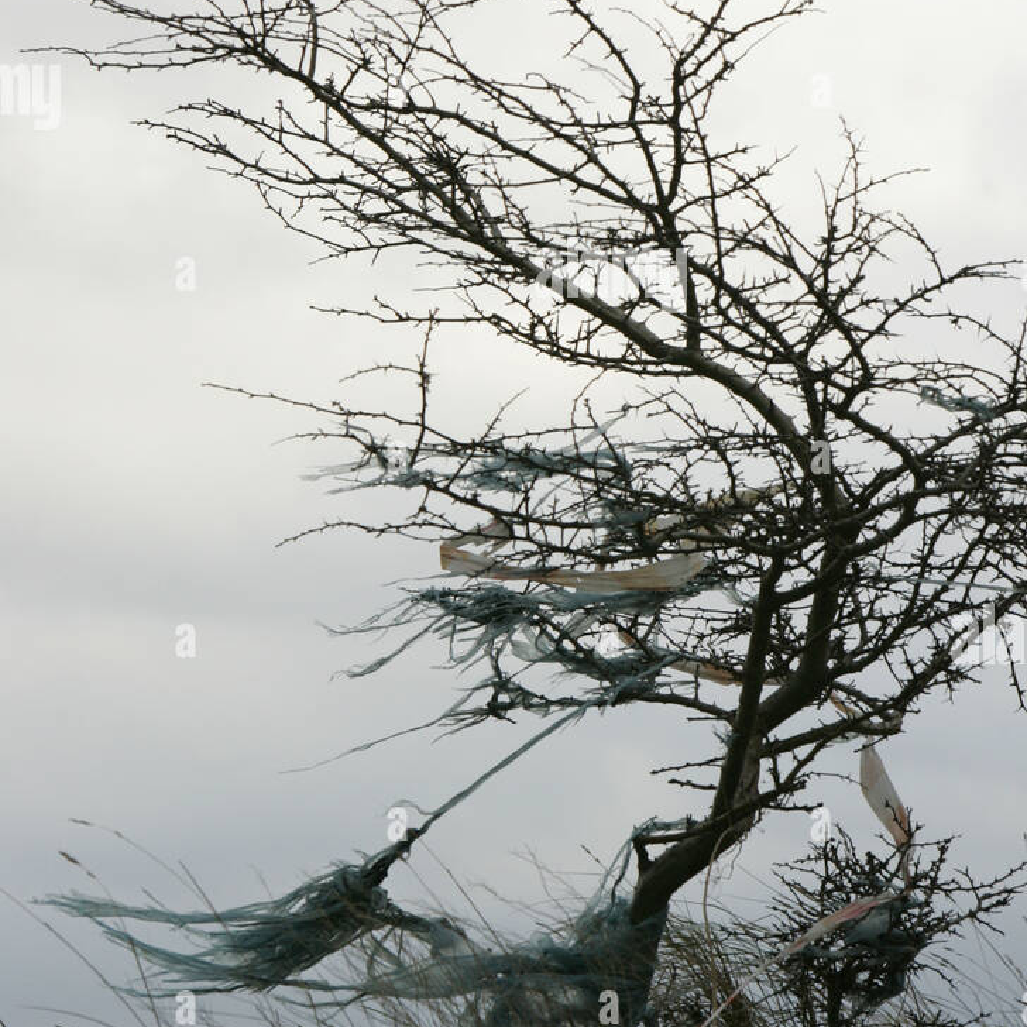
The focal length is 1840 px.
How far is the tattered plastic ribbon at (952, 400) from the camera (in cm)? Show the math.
Edge pixels: (919, 393), (994, 412)
True size ≈ 31.2 cm
Apparent size = √((994 - 919)² + (412 - 393)²) = 77 px
Depth = focal length × true size / apparent size = 1840 × 31.2 / 77 = 745.6 cm
